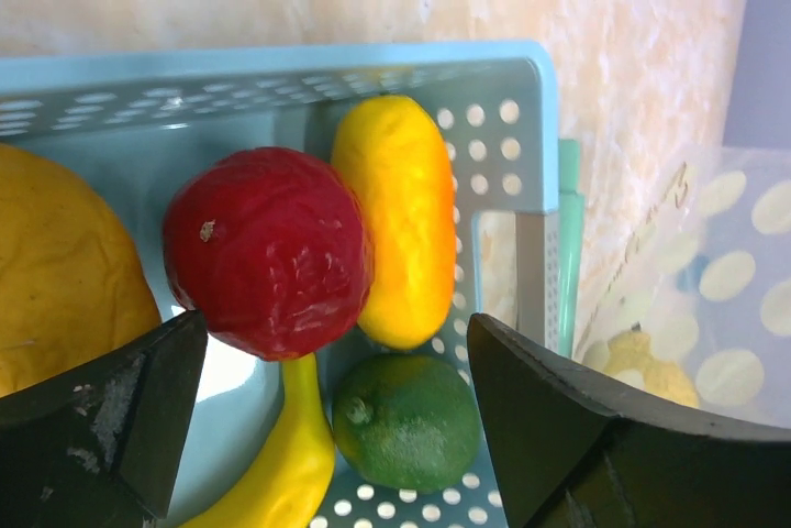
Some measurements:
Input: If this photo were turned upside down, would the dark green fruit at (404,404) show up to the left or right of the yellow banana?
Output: left
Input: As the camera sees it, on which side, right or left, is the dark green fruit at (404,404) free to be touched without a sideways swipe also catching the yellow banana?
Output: right
